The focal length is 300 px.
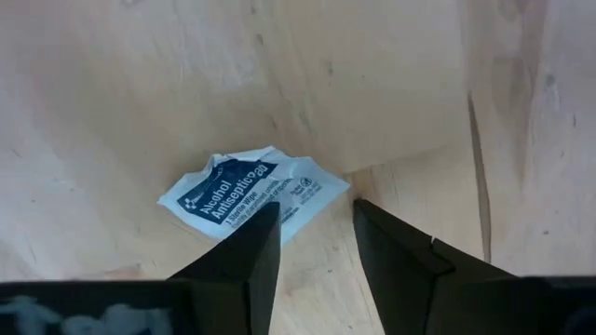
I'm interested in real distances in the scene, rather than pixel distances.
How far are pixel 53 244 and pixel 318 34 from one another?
0.103 m

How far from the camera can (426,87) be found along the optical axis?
0.243ft

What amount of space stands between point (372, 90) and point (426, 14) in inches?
0.78

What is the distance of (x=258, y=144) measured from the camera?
3.17 inches

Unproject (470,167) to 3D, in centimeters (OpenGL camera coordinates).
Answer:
(5.0, 0.0, -8.6)

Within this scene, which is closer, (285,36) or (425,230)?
(285,36)

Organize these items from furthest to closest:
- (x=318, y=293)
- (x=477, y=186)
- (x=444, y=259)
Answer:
(x=318, y=293), (x=477, y=186), (x=444, y=259)

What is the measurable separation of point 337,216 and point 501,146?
5.0cm

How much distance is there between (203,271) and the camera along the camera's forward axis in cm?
6.1

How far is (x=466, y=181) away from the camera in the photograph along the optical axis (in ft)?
0.290

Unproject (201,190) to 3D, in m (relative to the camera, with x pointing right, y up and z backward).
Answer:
(-0.028, -0.007, -0.088)

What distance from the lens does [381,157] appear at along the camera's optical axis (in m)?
0.084

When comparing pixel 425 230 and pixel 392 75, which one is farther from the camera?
pixel 425 230

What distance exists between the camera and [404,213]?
0.307ft

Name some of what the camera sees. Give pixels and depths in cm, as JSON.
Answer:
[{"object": "small crinkled foil-paper packet", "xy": [249, 194], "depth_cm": 8.9}]

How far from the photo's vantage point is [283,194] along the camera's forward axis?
8.9cm

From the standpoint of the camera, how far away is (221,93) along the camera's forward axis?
0.241 feet

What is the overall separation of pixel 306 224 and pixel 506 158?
0.199 ft
